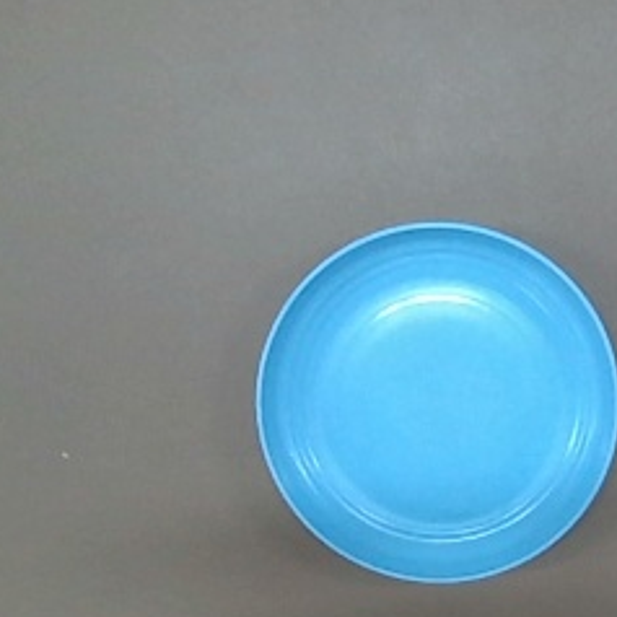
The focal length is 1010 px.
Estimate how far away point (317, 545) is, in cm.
58.1
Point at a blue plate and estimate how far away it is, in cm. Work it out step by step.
Location: (442, 390)
Edges: (438, 224), (438, 582)
Apparent span = 582 - 224 = 358 px
Actual span ≈ 19.6 cm
Distance = focal length * actual span / apparent span = 1010 * 19.6 / 358 = 55.3 cm
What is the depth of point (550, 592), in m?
0.584
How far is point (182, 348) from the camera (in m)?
0.564
